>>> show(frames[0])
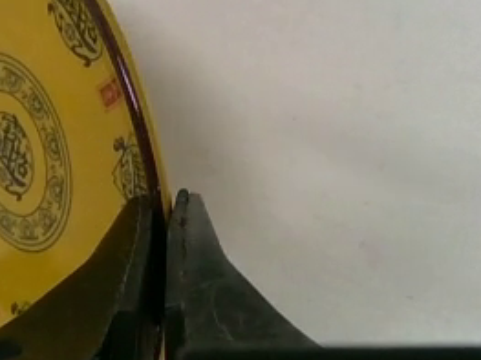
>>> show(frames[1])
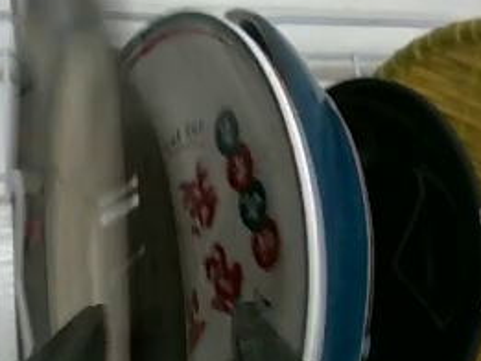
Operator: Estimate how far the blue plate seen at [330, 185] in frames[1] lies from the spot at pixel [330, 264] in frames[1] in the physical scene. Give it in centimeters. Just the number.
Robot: 2.4
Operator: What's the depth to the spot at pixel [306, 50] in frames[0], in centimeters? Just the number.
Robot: 22.4
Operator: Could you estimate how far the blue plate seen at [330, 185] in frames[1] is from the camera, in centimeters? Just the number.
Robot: 22.4
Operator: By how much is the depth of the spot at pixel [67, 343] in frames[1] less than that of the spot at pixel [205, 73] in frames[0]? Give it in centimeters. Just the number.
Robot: 12.3
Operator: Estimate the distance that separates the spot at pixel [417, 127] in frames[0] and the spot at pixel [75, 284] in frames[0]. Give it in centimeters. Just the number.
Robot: 14.2
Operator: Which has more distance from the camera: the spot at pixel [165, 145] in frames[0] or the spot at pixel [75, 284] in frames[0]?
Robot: spot at pixel [165, 145] in frames[0]
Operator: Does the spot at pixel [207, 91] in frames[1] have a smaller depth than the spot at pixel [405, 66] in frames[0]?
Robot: no
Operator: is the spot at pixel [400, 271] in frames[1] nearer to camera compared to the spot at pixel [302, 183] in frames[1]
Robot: no
